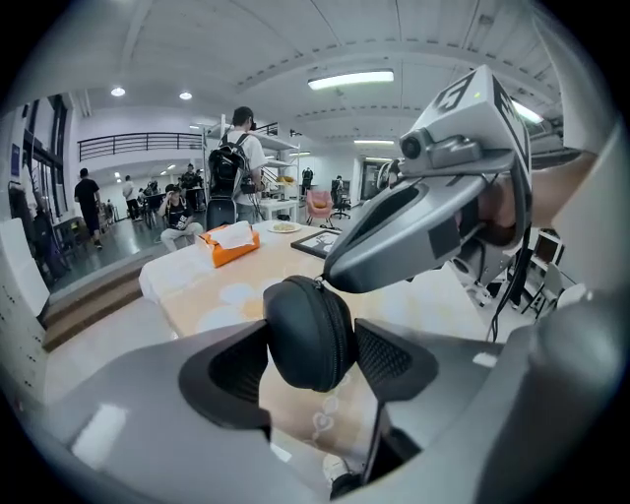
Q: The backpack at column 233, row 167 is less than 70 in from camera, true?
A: Yes
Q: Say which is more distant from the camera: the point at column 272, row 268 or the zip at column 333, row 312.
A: The point at column 272, row 268
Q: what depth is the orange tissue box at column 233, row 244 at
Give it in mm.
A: About 349 mm
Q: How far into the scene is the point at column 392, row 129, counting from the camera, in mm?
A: About 3229 mm
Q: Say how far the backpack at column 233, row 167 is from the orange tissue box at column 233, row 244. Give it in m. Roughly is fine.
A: About 1.09 m
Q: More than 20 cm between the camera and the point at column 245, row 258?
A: Yes
